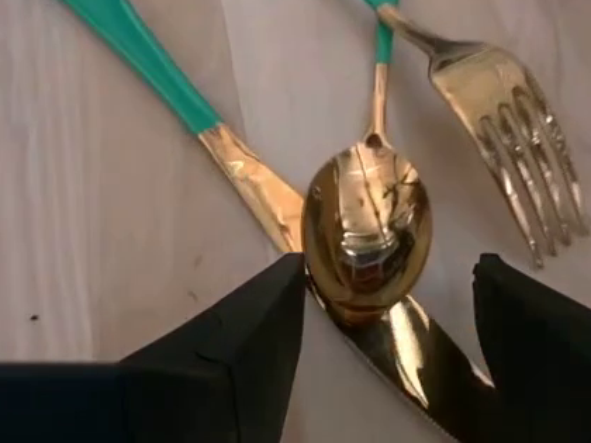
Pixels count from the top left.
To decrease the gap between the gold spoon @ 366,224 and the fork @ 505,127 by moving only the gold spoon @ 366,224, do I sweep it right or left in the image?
right
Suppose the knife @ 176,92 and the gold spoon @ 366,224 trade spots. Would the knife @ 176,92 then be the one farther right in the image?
yes
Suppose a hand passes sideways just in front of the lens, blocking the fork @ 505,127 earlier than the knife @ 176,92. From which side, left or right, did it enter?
right
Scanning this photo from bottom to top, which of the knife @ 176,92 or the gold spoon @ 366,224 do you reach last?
the knife
